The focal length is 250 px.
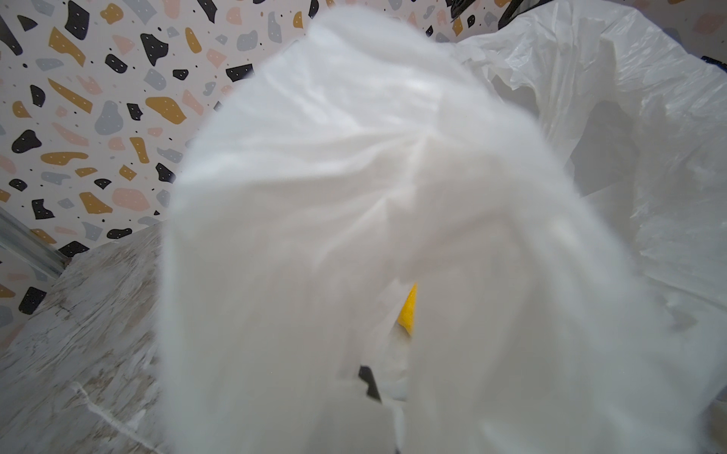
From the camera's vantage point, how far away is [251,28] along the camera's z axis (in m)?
0.483

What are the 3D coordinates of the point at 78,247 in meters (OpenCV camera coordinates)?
(-0.625, 0.019, 0.564)

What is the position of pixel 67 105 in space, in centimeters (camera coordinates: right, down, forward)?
(-51.2, -21.8, 44.4)

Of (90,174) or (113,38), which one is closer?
(113,38)

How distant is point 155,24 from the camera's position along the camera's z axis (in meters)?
0.433

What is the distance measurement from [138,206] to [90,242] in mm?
133

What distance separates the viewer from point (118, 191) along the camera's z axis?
0.538m

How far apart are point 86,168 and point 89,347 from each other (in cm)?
34.8

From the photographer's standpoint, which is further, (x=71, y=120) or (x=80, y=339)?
(x=71, y=120)

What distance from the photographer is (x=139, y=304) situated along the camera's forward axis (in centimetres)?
39.1

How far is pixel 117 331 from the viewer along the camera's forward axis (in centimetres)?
35.9

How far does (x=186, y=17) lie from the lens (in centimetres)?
44.2

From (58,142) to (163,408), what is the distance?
518mm

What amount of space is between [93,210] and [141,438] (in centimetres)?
51.5

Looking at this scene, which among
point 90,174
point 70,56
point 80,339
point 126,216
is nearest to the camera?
point 80,339

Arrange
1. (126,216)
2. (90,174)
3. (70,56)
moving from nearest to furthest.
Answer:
(70,56) → (90,174) → (126,216)

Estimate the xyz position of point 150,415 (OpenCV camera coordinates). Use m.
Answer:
(-0.218, 0.174, 0.264)

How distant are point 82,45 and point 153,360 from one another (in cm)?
48.9

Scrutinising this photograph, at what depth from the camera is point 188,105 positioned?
0.509 meters

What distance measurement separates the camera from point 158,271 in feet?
1.439

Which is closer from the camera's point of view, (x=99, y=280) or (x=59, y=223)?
(x=99, y=280)

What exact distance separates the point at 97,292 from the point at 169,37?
435 mm

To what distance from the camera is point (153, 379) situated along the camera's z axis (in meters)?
0.294
